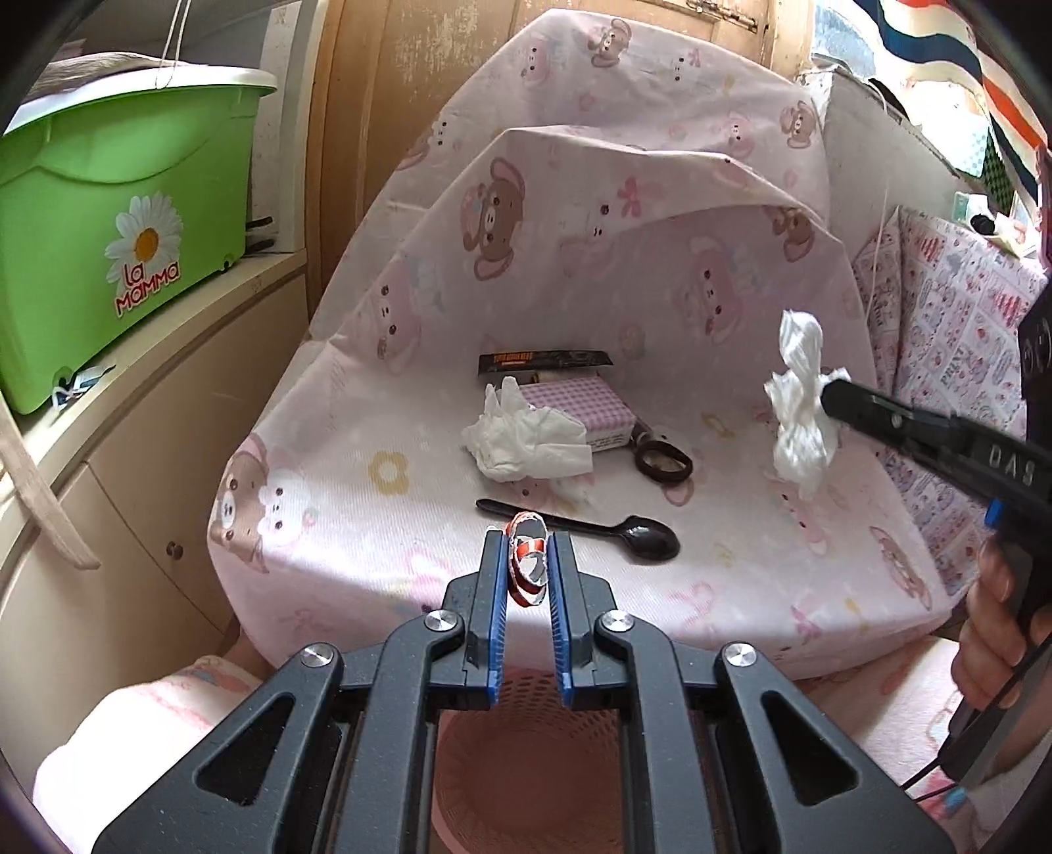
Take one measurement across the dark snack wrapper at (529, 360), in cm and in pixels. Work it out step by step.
Actual span ≈ 10.0 cm
Edge pixels: (478, 364), (608, 356)
Apparent span = √((608 - 478)² + (364 - 356)²) = 130 px
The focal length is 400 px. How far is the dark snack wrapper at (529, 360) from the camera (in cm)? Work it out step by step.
Distance = focal length · actual span / apparent span = 400 · 10.0 / 130 = 30.8 cm
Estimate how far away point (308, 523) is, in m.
0.19
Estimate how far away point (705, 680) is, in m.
0.06
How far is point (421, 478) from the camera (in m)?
0.23
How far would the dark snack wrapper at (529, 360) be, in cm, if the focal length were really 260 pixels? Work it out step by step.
Distance = focal length · actual span / apparent span = 260 · 10.0 / 130 = 20.0 cm
